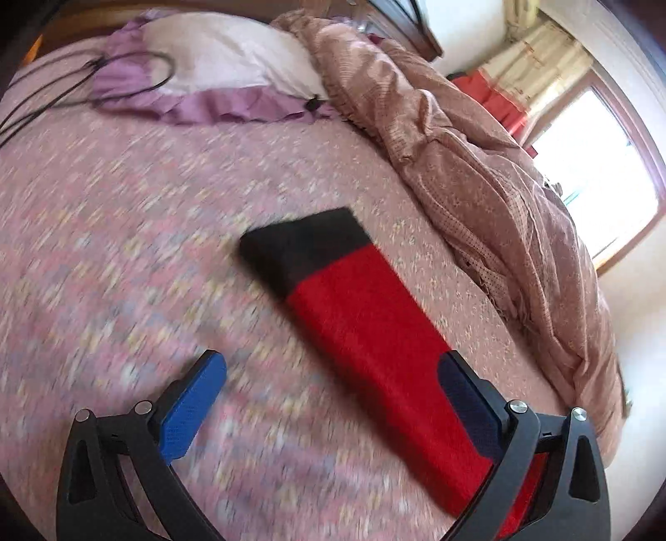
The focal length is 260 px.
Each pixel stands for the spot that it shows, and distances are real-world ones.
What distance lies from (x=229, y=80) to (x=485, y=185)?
1.085ft

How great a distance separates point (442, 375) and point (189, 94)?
0.274 meters

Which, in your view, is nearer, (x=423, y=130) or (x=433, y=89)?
(x=423, y=130)

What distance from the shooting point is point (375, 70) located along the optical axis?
0.320 meters

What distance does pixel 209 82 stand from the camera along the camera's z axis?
174 mm

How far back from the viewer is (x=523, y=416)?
0.055 metres

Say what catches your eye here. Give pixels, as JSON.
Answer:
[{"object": "pillow", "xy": [225, 54]}, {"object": "bedspread", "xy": [125, 250]}, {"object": "black cuff", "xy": [304, 246]}]

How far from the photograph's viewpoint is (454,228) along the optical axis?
0.980 ft

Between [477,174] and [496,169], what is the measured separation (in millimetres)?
31

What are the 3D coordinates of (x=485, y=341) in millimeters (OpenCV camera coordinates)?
(145, 59, 208)

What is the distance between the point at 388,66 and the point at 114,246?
18.09 inches

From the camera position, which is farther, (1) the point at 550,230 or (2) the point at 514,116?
(2) the point at 514,116

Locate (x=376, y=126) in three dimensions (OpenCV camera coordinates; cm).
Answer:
(7.0, -25.2, 36.1)

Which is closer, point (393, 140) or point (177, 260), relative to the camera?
point (177, 260)

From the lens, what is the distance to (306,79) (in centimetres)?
29.5

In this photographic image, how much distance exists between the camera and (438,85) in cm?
49.6

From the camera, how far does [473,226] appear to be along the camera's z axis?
0.964ft

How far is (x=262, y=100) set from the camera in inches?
8.58
